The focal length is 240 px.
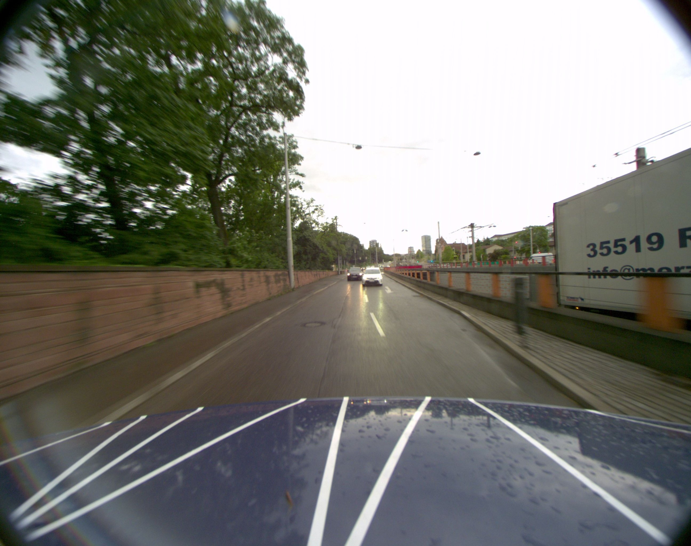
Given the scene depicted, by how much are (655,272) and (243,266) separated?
1347 centimetres

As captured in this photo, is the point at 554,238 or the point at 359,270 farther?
the point at 359,270

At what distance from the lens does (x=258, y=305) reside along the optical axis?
1133cm

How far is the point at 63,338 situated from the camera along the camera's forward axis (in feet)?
11.7

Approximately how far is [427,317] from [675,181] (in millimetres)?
5817

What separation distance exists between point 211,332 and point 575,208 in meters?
9.99

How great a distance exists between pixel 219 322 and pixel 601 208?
1062 cm

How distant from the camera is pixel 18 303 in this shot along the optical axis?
10.3 ft

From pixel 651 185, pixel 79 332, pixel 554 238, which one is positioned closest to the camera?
pixel 79 332

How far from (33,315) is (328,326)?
554 cm

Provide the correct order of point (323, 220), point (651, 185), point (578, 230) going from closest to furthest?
point (651, 185)
point (578, 230)
point (323, 220)

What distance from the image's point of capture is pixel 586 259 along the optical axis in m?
5.86

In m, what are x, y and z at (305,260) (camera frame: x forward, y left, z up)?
(28.36, 4.84, 1.79)

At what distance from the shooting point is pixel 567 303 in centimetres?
652

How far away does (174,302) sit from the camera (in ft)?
19.5

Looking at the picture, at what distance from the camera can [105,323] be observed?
13.8 ft

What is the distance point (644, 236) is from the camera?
4.70 meters

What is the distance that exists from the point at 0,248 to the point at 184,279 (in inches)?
121

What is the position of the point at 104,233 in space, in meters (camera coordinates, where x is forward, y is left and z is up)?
(8.09, 8.09, 1.41)

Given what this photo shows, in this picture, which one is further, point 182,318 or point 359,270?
point 359,270

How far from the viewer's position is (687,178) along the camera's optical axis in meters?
4.06

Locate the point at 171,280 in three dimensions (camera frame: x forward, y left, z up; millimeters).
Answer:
(5924, 4295, -110)

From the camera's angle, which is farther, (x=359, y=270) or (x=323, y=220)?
(x=323, y=220)
